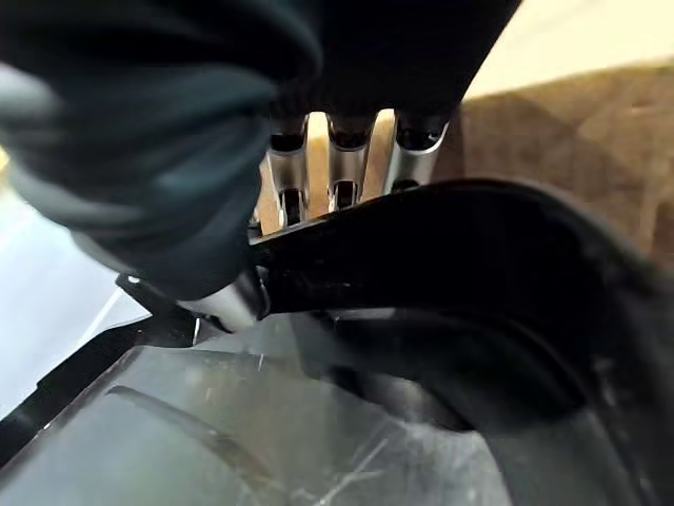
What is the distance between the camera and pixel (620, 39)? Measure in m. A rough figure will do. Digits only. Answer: 0.08
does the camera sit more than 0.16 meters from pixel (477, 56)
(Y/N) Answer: N
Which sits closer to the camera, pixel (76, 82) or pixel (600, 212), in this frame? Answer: pixel (76, 82)
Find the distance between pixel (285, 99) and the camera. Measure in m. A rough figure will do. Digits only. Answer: 0.07
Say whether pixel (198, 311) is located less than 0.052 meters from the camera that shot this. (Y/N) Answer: N
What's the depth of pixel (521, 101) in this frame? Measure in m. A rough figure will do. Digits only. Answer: 0.09
